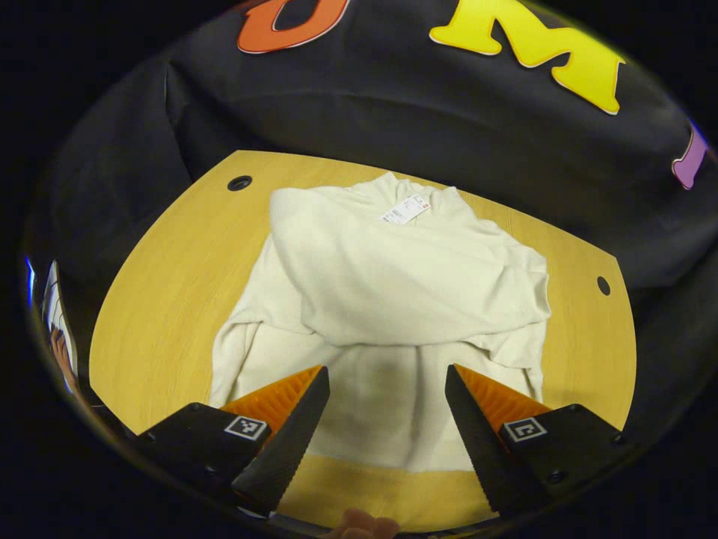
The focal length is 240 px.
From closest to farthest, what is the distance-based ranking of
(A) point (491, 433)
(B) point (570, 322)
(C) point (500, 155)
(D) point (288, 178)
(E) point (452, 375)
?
(A) point (491, 433) < (E) point (452, 375) < (B) point (570, 322) < (C) point (500, 155) < (D) point (288, 178)

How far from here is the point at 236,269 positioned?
1.096ft

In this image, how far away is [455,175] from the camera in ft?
1.425

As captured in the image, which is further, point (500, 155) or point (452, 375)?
point (500, 155)

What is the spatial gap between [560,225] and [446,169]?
0.898 ft

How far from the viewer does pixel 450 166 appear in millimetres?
420

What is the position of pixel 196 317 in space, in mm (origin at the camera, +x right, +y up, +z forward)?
(-248, -78, 293)

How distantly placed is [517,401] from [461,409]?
32 mm

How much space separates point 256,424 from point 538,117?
52.0 centimetres

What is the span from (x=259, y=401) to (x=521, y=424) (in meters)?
0.119

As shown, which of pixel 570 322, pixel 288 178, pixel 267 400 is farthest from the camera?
pixel 288 178

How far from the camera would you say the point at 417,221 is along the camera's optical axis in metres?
0.340

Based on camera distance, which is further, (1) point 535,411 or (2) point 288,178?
(2) point 288,178

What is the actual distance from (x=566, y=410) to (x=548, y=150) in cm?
45.6

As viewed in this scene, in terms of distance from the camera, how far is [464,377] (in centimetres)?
11.6

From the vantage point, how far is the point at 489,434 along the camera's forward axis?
64 millimetres

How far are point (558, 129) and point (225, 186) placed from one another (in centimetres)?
67.6

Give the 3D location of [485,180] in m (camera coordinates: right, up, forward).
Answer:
(0.252, 0.212, 0.412)

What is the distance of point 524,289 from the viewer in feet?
0.875

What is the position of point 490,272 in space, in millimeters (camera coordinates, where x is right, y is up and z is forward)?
(172, -5, 282)

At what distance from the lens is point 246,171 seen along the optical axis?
0.480 meters

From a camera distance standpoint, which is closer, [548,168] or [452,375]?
[452,375]

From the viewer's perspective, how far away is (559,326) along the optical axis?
0.266m
